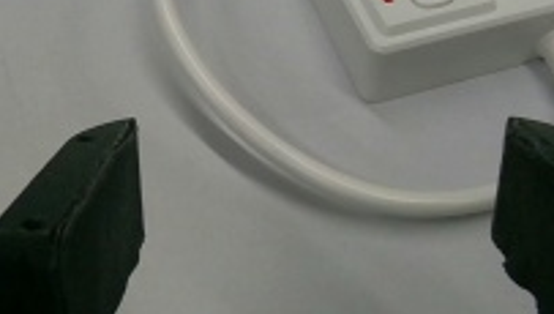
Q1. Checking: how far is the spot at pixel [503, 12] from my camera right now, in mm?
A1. roughly 179 mm

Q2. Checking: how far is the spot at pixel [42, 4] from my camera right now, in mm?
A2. roughly 220 mm

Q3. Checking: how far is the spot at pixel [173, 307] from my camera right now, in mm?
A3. roughly 159 mm

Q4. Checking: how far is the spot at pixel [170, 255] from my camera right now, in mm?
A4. roughly 166 mm

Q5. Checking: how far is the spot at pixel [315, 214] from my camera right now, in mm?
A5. roughly 172 mm

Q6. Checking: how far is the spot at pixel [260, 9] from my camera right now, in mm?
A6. roughly 216 mm

